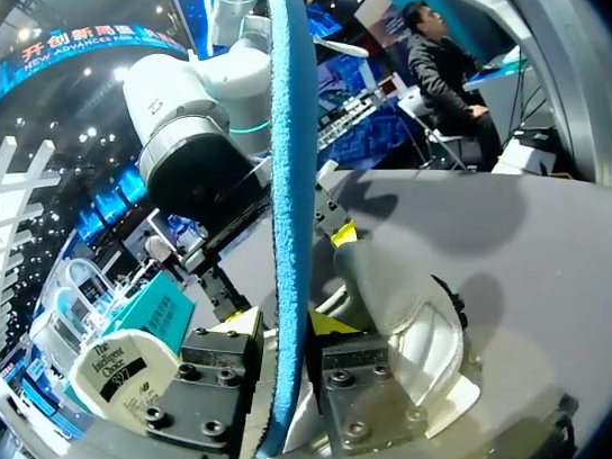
(1) Tell me the distance from the viewpoint to the shoe at pixel (415, 325). [centimetres]
Solution: 8.4
(2) Which one is less deep in the scene, the surface at (469, 323) or the surface at (118, 79)?
Solution: surface at (469, 323)
(3) Please compare the surface at (200, 68) and the surface at (340, 156) and say which is nearer to the camera.
Solution: surface at (200, 68)
